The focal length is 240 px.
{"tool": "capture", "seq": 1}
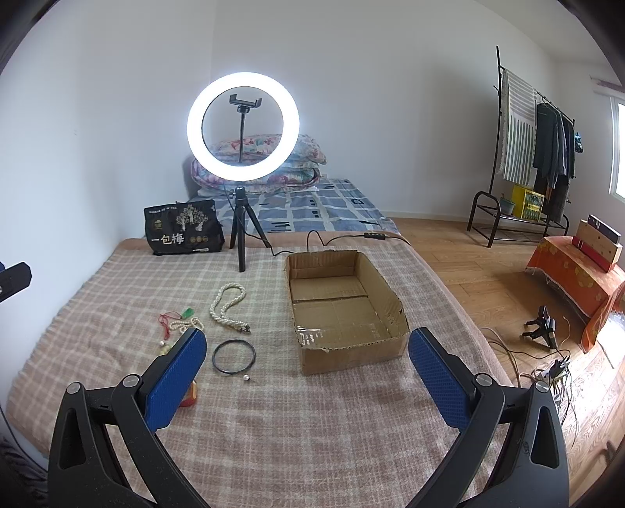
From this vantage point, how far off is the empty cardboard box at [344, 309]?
The camera is 439 mm from the empty cardboard box at [344, 309].
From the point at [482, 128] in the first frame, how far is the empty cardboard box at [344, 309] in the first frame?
Roughly 2183 mm in a straight line.
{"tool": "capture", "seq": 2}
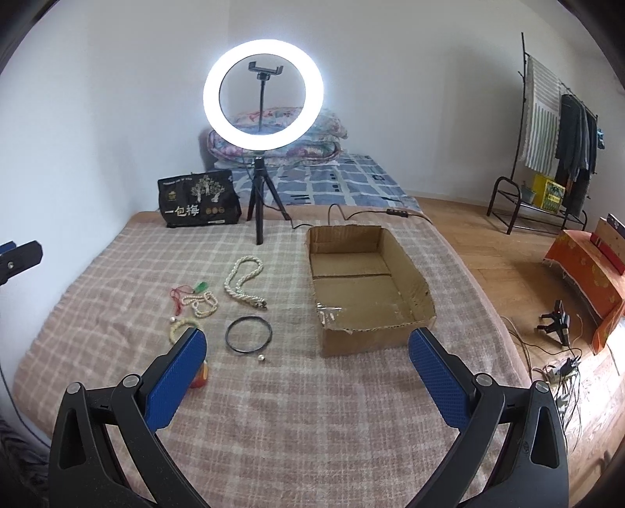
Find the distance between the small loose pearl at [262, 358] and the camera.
About 300 mm.
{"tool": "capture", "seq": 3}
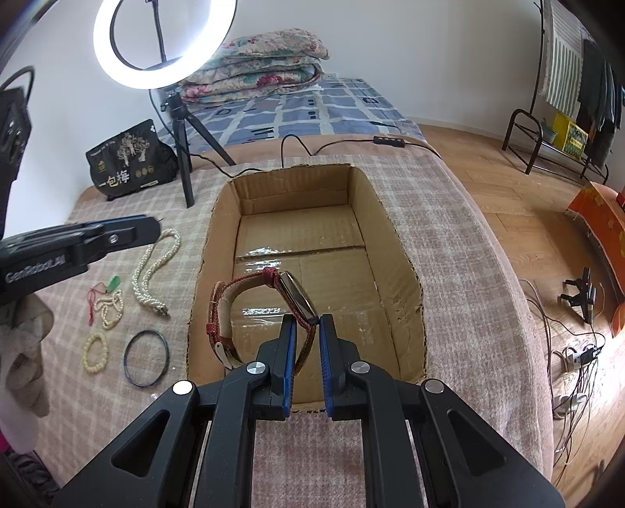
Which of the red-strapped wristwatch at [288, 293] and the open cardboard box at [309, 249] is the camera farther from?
The farther one is the open cardboard box.
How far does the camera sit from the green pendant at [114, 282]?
I'd estimate 272 mm.
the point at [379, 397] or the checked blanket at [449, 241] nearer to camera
The point at [379, 397] is nearer.
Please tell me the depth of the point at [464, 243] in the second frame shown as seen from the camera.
The camera is 1200 mm from the point at [464, 243] in the second frame shown.
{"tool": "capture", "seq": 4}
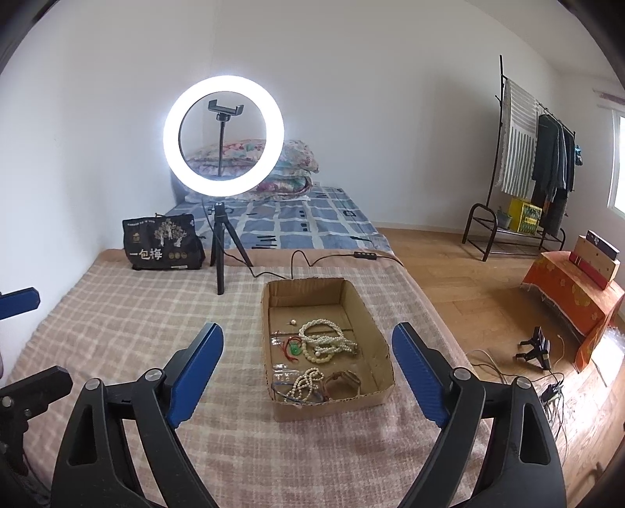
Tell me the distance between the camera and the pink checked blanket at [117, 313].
400 mm or so.
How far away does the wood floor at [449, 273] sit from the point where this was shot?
1277 mm.
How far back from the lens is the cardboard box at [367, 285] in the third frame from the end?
The cardboard box at [367, 285] in the third frame from the end sits about 417 mm away.
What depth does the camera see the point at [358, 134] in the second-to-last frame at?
The depth is 478 mm.
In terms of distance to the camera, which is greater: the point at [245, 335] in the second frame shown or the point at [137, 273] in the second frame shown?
I'd go with the point at [137, 273] in the second frame shown.
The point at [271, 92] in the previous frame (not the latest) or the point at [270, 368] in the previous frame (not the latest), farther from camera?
That would be the point at [271, 92] in the previous frame (not the latest).
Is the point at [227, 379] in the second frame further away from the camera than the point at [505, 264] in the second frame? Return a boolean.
false
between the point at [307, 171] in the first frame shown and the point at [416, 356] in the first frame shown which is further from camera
The farther one is the point at [307, 171] in the first frame shown.
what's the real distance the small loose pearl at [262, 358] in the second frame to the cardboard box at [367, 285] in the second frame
Best guess: 222 mm.
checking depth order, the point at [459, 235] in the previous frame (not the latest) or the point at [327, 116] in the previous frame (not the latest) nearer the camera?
The point at [459, 235] in the previous frame (not the latest).
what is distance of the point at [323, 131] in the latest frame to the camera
It's roughly 1505 mm from the lens.
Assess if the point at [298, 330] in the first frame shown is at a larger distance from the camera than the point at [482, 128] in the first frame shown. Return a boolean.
false
